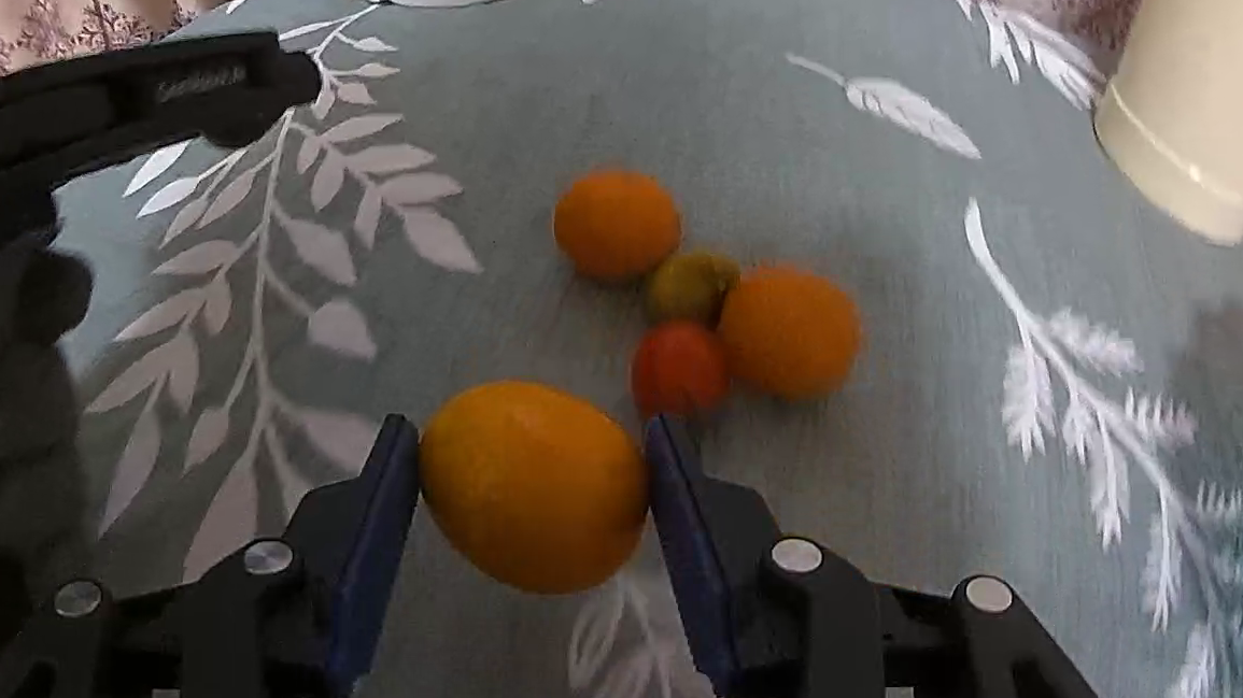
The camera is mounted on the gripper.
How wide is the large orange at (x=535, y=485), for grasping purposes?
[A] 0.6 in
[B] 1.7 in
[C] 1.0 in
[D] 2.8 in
[B] 1.7 in

